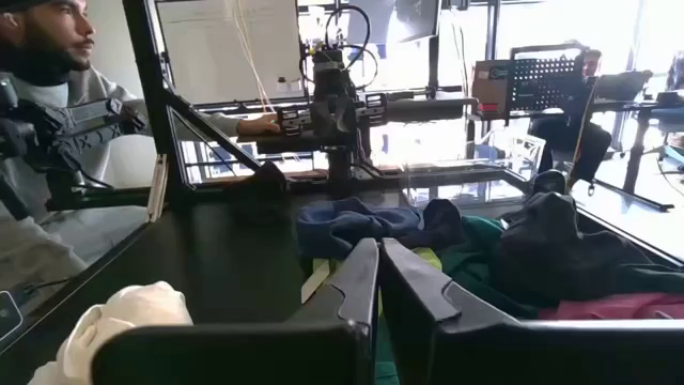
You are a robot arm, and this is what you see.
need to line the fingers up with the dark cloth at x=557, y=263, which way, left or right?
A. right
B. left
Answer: A
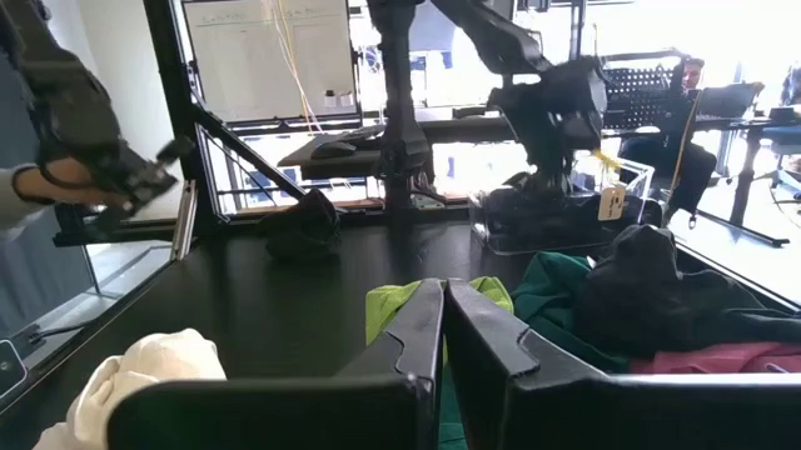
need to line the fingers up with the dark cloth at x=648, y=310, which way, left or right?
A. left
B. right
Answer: B
